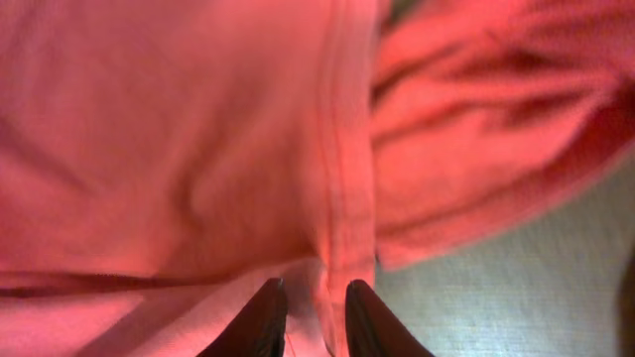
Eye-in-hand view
1. What's the distance from the claw tips to the red cloth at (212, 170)?
(1) 133 mm (2) 73 mm (3) 243 mm (4) 443 mm
(2) 73 mm
